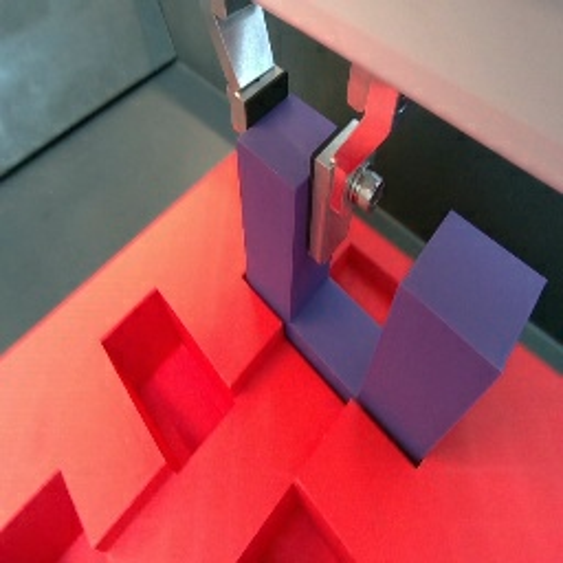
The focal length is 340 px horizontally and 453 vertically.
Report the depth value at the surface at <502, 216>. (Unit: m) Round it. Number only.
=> 0.20
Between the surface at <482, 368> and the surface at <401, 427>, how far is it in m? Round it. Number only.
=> 0.05
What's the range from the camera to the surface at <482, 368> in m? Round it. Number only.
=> 0.09
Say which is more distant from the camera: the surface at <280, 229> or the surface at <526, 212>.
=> surface at <526, 212>
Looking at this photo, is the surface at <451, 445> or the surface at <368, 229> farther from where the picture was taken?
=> surface at <368, 229>
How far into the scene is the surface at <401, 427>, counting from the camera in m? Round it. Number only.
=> 0.14
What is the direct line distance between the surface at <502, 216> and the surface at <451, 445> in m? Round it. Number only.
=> 0.12
